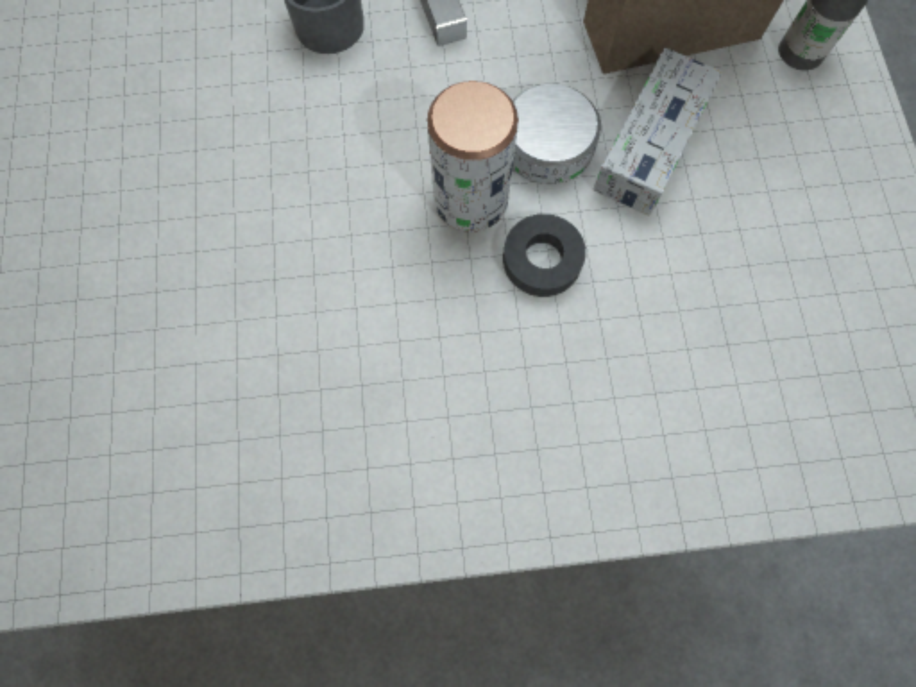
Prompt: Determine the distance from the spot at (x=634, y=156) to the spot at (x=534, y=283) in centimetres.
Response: 13.8 centimetres.

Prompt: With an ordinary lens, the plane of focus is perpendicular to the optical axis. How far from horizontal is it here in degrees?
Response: 16°.

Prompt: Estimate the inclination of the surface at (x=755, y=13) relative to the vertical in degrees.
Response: 0°.

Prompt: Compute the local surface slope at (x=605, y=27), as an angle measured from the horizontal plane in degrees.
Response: 90°.

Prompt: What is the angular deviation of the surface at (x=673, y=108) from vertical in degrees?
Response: 90°.

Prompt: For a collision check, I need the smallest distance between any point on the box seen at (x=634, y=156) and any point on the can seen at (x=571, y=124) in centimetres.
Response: 1.3 centimetres.

